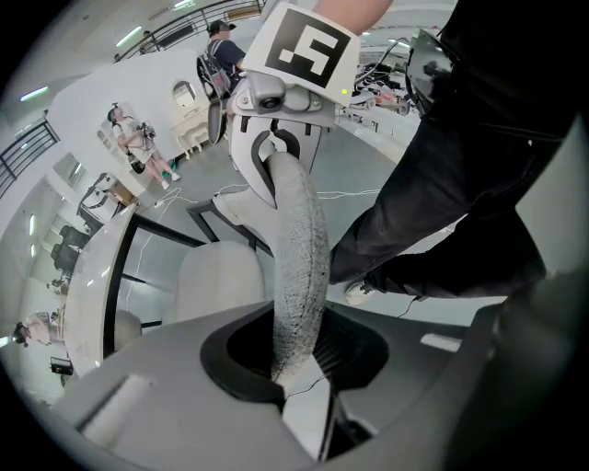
does the camera sit more than 4 meters from the point at x=162, y=188
[A] No
[B] Yes
A

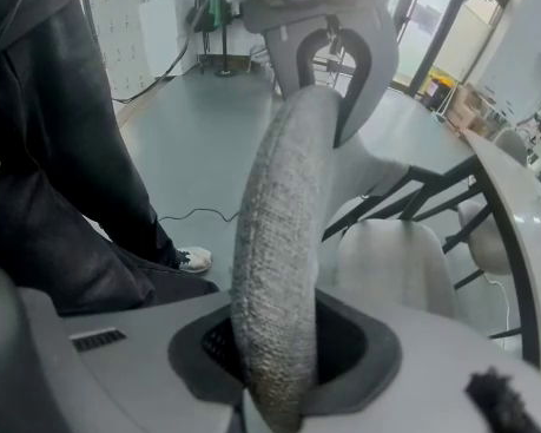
does the camera sit more than 0.2 meters from the point at x=291, y=73
[A] No
[B] Yes
A

